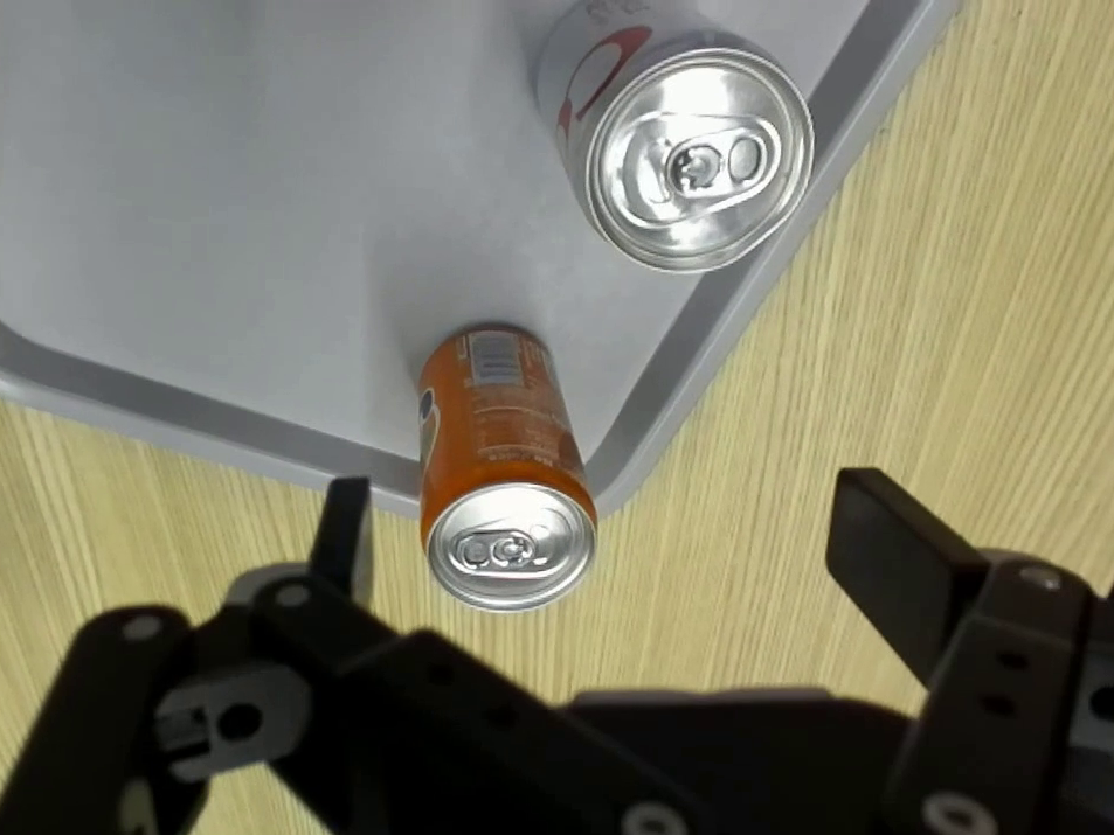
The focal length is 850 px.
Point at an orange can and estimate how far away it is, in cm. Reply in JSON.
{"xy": [504, 421], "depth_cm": 28.4}
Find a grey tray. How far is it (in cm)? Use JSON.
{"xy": [212, 234], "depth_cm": 31.9}
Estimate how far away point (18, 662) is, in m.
0.444
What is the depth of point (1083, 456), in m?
0.386
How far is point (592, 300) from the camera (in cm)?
33.9
